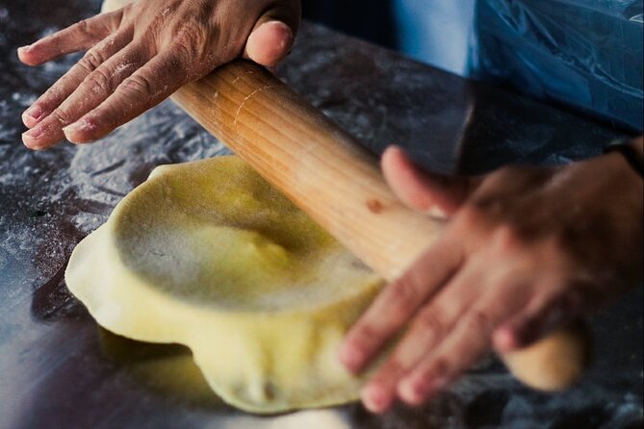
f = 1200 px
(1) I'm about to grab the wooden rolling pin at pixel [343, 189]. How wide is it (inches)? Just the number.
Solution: 1.9
